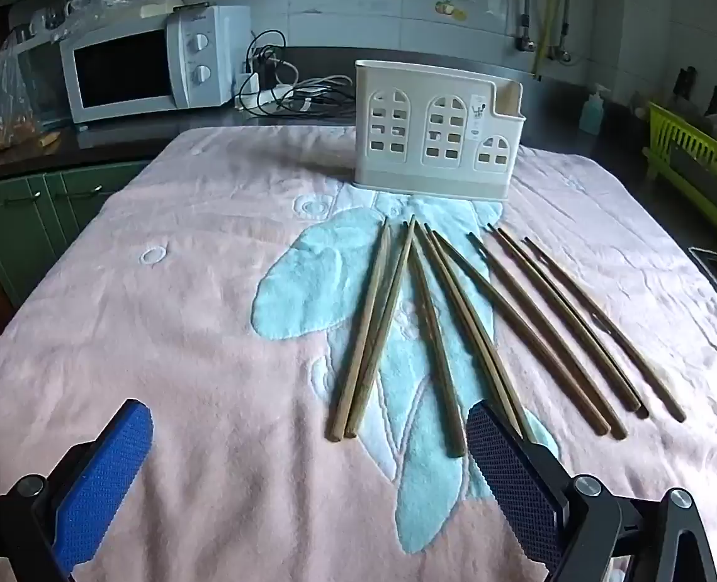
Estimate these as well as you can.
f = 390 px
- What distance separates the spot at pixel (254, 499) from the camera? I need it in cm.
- 16.9 centimetres
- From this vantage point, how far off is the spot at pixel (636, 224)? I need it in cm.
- 45.3 centimetres
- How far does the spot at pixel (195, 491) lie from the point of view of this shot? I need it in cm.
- 16.7 centimetres
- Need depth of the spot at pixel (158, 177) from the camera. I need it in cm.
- 44.5 centimetres
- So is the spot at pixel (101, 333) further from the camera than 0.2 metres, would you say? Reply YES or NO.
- YES
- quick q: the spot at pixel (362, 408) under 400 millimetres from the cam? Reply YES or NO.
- YES
